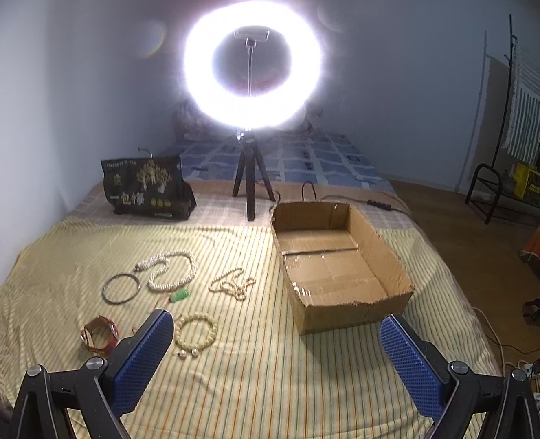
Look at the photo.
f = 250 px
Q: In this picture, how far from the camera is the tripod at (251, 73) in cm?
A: about 45.4 centimetres
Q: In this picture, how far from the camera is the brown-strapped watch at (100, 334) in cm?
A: about 27.4 centimetres
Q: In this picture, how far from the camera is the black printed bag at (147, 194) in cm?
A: about 52.7 centimetres
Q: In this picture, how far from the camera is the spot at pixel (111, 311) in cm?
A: about 31.1 centimetres
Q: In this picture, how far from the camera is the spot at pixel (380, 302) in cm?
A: about 27.4 centimetres
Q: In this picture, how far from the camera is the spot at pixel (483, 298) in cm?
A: about 75.1 centimetres
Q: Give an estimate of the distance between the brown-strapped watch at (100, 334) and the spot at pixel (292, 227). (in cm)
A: about 40.2 centimetres
